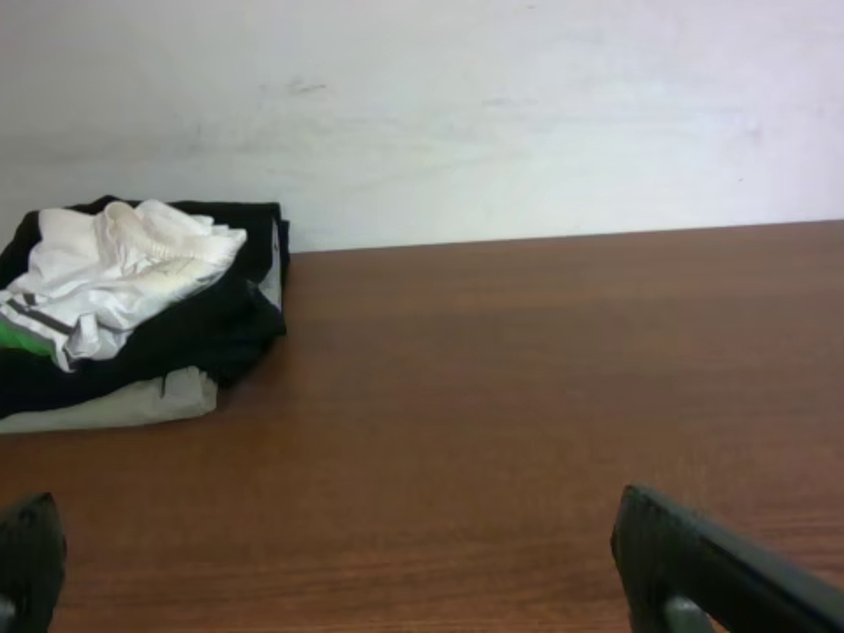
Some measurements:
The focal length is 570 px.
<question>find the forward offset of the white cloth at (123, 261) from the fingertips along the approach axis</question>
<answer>36.8 cm.</answer>
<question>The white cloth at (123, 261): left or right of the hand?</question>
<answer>Left.</answer>
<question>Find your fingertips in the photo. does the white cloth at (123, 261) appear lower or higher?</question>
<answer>Higher.</answer>
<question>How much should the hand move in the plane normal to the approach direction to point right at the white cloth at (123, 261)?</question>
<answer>Left by 17.9 cm / down by 9.1 cm.</answer>
